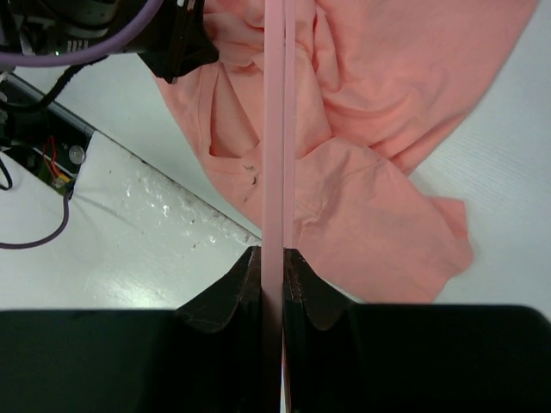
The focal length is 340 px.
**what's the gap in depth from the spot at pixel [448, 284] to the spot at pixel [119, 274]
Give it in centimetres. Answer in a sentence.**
Relative to the camera, the spot at pixel [119, 274] is deeper than the spot at pixel [448, 284] by 14.3 centimetres.

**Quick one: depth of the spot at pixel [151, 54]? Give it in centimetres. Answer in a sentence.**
The depth of the spot at pixel [151, 54] is 34.2 centimetres.

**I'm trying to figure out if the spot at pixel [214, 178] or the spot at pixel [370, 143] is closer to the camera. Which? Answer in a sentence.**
The nearer to the camera, of the spot at pixel [214, 178] and the spot at pixel [370, 143], is the spot at pixel [370, 143].

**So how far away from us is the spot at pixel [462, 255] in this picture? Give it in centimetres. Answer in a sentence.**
The range from the camera to the spot at pixel [462, 255] is 38.4 centimetres.

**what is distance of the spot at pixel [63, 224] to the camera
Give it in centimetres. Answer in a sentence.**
The camera is separated from the spot at pixel [63, 224] by 55.9 centimetres.

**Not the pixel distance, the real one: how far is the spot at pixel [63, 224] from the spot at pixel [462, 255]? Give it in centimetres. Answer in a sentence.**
The direct distance between the spot at pixel [63, 224] and the spot at pixel [462, 255] works out to 59.2 centimetres.

